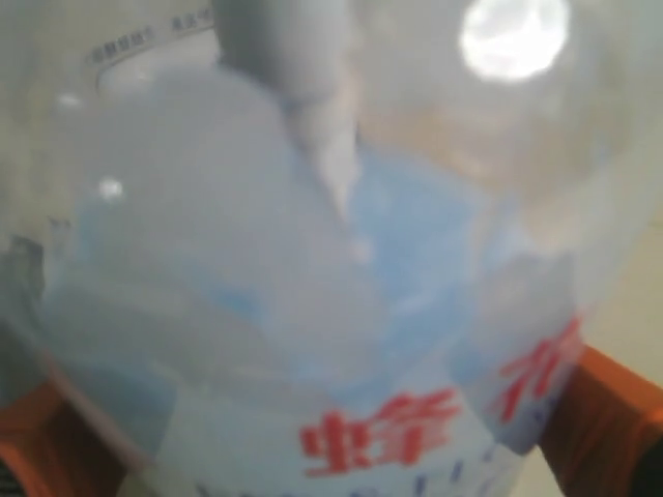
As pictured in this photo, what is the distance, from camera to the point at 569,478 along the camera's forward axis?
0.088 meters

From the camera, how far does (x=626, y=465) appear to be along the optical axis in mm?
71

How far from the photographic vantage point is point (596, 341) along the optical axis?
214 millimetres

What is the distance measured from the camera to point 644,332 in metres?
0.215

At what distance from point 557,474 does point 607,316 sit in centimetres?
15.2

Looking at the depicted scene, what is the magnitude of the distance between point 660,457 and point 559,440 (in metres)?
0.025

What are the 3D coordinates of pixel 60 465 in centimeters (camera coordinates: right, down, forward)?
(-3.8, 3.4, 7.3)

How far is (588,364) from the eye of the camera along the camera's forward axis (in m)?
0.093

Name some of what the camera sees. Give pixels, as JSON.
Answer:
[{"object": "labelled bottle", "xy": [312, 260]}]

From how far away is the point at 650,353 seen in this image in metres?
0.208

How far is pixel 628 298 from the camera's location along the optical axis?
228 millimetres

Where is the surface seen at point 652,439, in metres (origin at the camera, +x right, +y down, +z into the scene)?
(0.046, 0.030, 0.073)

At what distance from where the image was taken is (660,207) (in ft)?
0.928
